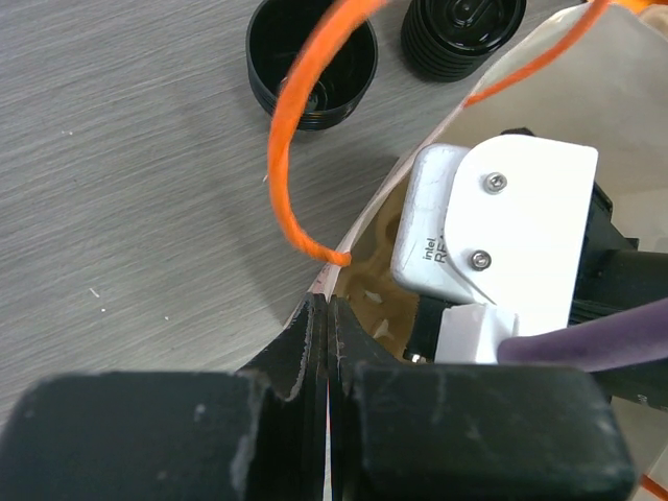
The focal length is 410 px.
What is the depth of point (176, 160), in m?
0.381
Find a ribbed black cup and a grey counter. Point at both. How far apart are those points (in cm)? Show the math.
Ribbed black cup: pixel (459, 38), depth ≈ 36.2 cm
Grey counter: pixel (125, 209), depth ≈ 37.4 cm
Difference across the image ≈ 33.9 cm
Depth difference = 37.4 - 36.2 = 1.2 cm
Distance = sqrt(difference across the image^2 + depth difference^2) = sqrt(33.9^2 + 1.2^2) = 33.9 cm
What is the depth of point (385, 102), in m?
0.414
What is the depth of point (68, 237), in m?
0.366
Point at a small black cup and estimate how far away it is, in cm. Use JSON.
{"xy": [350, 78], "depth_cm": 33.4}
